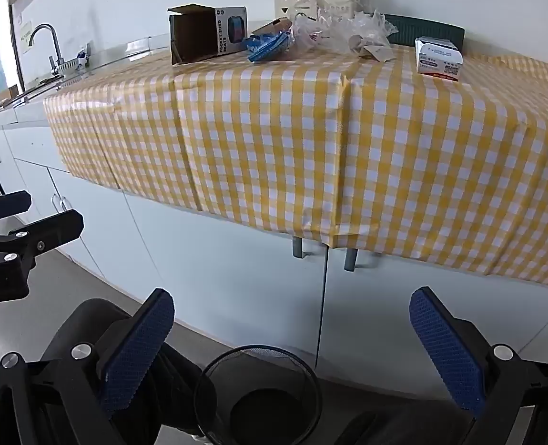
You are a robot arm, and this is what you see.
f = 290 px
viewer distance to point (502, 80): 29 cm
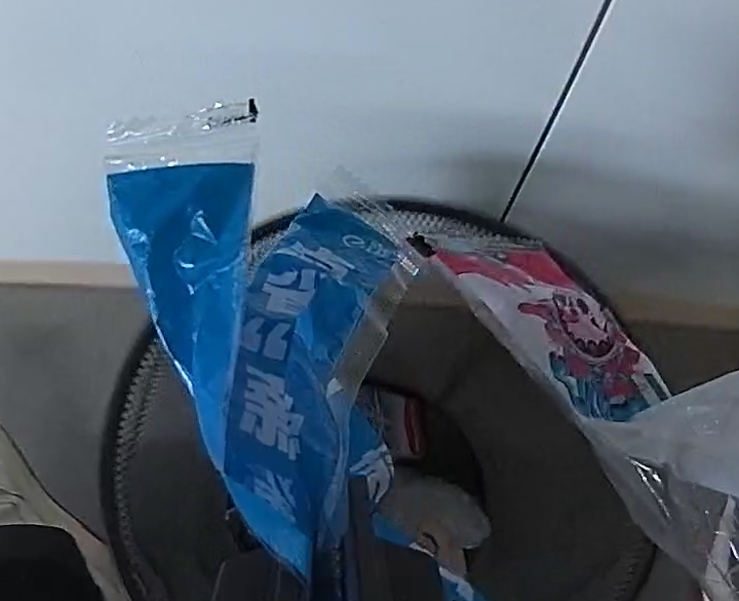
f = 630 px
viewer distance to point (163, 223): 14 cm
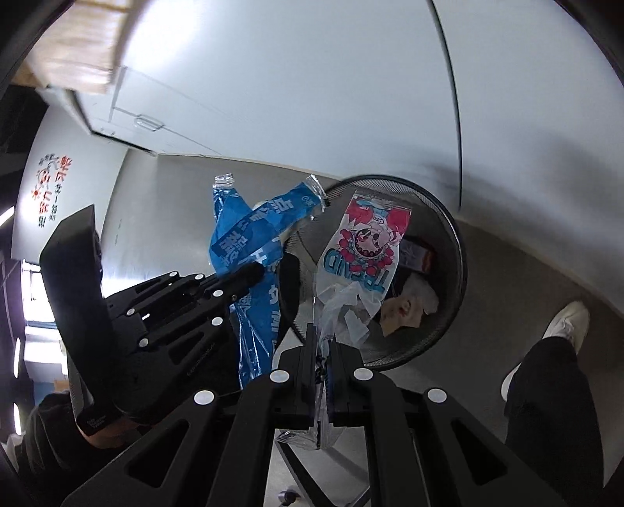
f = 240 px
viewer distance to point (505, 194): 22 cm
